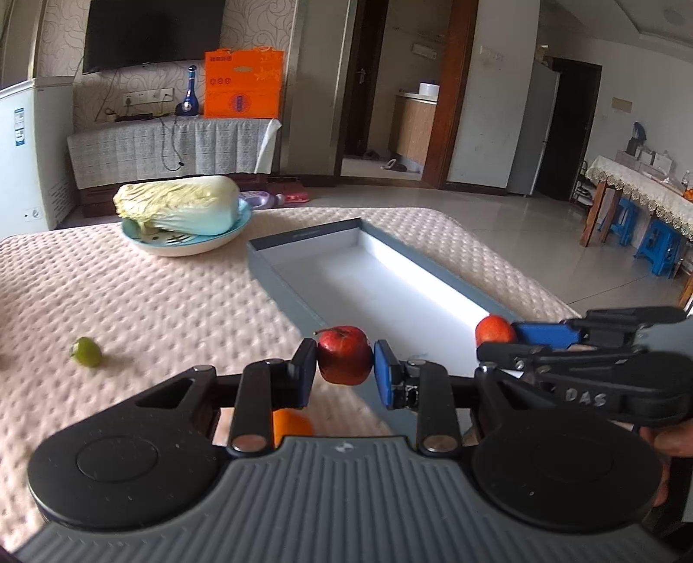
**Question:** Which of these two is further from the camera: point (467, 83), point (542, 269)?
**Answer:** Point (467, 83).

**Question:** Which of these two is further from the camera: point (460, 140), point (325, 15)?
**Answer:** Point (460, 140).

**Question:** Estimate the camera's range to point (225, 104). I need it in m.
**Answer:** 1.43 m.

